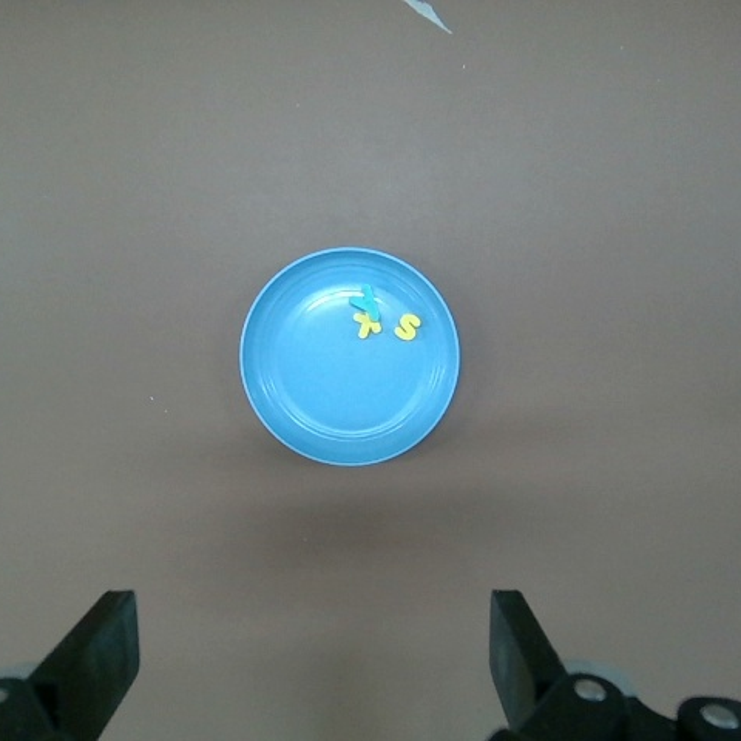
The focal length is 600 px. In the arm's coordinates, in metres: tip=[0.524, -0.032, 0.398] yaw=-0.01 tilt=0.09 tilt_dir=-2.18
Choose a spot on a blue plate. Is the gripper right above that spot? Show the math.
Blue plate: at (317, 385)
Going straight down, the gripper lands at: (365, 373)
Gap right in the image ≈ -0.045 m
Gap up in the image ≈ -0.009 m
Image right, in the arm's axes = (cos(yaw), sin(yaw)) = (cos(-0.01), sin(-0.01)) = (1.000, -0.010)
Image up, in the arm's axes = (-sin(yaw), cos(yaw)) = (0.010, 1.000)
Move = gap right * image right + gap up * image up = -0.045 * (1.000, -0.010) + (-0.009) * (0.010, 1.000) = (-0.045, -0.009) m
Target = tip + move = (0.524, -0.032) + (-0.045, -0.009) = (0.479, -0.041) m
Length of the move = sqrt((-0.045)^2 + (-0.009)^2) = 0.046 m
Lined up (within 0.02 m)? 0.046 >= 0.02, so no
